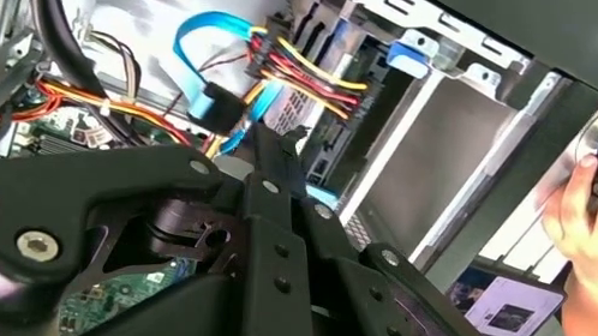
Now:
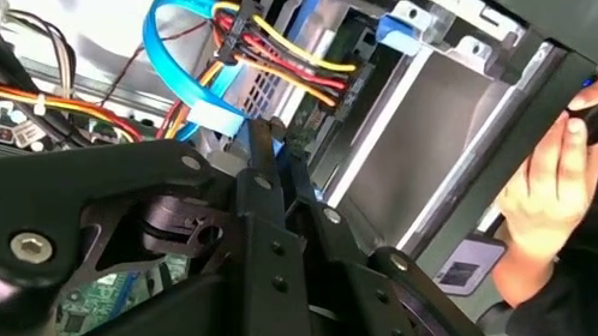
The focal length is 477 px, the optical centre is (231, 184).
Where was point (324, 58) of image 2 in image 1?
[342, 77]
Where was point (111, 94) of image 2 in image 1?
[172, 108]
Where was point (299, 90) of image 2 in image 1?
[319, 105]
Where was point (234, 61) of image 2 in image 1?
[262, 76]
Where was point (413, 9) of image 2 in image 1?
[421, 37]
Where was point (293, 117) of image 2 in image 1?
[314, 129]
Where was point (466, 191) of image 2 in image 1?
[476, 208]
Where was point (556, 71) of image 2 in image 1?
[564, 99]
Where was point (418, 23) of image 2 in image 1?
[427, 50]
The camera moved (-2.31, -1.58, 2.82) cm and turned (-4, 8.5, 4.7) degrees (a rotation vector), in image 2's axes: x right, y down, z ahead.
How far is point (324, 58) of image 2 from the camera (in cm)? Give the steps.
Same point in image 1: (342, 77)
Lens distortion: small
Corrected for the turn = (342, 77) rotated by (4, -8.5, -4.7) degrees = (260, 38)
Shift in x = 260 − 324 = -64 px
Pixels from centre = 260 − 231 = 29 px
Depth = (focal length × move right − pixels from centre × move ahead) / shift = (477 × (-2.31) − 29 × 2.82) / (-64) = (-1101.87 − 81.78) / (-64) = -1183.65 / (-64) = 18.5 cm
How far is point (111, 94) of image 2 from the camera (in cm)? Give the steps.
Same point in image 1: (172, 108)
Lens distortion: small
Corrected for the turn = (172, 108) rotated by (4, -8.5, -4.7) degrees = (89, 79)
Shift in x = 89 − 111 = -22 px
Pixels from centre = 89 − 231 = -142 px
Depth = (focal length × move right − pixels from centre × move ahead) / shift = (477 × (-2.31) − (-142) × 2.82) / (-22) = (-1101.87 − (-400.44)) / (-22) = -701.43 / (-22) = 31.9 cm
